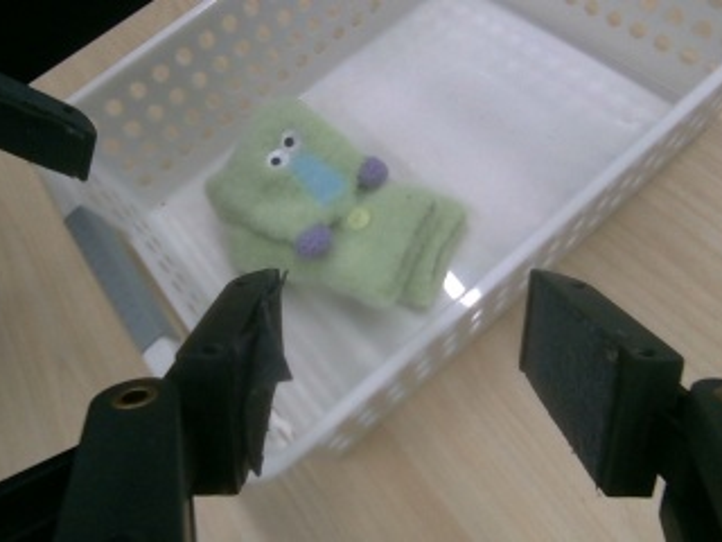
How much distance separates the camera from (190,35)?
0.836 feet

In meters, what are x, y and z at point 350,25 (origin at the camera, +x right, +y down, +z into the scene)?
(-0.007, -0.158, 0.316)

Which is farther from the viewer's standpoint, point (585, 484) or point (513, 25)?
point (513, 25)

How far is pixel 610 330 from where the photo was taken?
0.243 feet

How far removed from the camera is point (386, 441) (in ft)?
0.73

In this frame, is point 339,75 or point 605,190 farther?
point 339,75

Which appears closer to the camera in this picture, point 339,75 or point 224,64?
point 224,64

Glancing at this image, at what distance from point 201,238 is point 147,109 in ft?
0.25

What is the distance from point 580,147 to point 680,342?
110mm

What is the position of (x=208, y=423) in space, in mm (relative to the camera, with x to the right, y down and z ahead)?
(-22, 22, 71)

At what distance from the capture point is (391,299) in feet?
0.72

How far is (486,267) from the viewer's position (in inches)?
9.67

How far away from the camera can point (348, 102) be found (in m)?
0.31

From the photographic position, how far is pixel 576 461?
0.667 feet

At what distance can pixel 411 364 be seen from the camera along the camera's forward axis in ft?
0.54

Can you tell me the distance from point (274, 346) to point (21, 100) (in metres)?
0.13

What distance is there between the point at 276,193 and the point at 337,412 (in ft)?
0.40

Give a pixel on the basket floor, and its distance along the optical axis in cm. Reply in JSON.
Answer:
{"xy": [508, 147], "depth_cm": 27.0}
